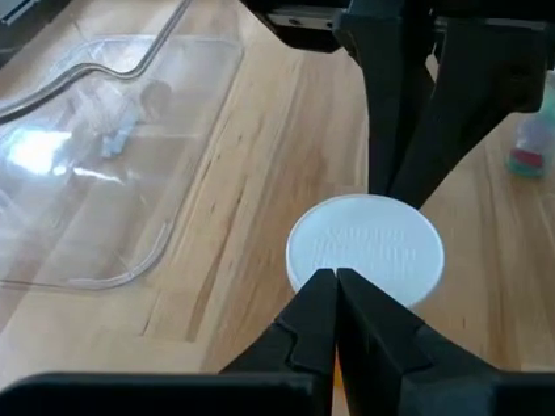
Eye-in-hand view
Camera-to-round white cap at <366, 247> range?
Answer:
roughly 116 mm
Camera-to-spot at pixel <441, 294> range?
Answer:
roughly 185 mm
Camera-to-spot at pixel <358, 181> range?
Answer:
roughly 234 mm
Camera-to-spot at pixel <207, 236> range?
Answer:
roughly 222 mm
